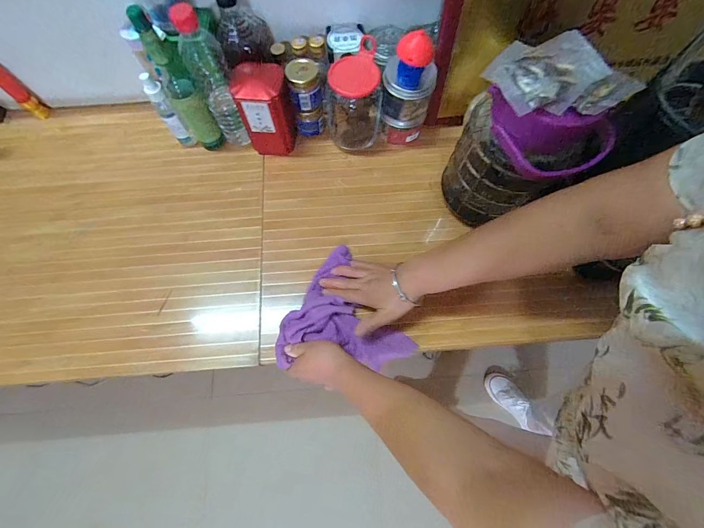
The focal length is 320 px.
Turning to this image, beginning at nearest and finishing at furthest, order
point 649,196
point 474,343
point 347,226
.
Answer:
point 649,196, point 474,343, point 347,226

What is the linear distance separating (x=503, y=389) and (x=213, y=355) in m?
1.063

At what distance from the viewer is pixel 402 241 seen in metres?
0.566

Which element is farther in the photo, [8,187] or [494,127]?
[8,187]

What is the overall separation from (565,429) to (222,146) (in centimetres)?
72.6

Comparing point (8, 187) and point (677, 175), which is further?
point (8, 187)

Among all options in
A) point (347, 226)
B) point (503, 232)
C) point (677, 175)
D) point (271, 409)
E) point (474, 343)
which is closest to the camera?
point (677, 175)

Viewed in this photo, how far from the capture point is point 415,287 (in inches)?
17.16

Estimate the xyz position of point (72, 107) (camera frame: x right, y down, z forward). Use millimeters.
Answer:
(-587, -330, 668)

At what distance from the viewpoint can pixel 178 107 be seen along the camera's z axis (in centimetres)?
53.9

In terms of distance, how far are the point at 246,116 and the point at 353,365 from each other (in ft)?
1.421

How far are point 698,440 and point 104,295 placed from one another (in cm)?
69.9

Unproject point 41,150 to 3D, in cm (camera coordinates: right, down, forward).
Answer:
(-61.0, -22.2, 62.5)

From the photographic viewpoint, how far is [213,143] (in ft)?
2.033

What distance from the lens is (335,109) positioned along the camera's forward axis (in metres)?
0.585

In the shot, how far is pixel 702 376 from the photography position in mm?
168

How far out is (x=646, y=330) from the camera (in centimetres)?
21.0

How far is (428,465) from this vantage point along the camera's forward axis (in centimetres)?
28.9

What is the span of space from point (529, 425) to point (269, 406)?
911 millimetres

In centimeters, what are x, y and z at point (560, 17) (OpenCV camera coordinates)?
(33.0, -39.1, 50.4)

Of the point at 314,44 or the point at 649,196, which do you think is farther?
the point at 314,44

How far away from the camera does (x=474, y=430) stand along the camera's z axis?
12.05 inches

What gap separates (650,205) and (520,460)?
246 mm
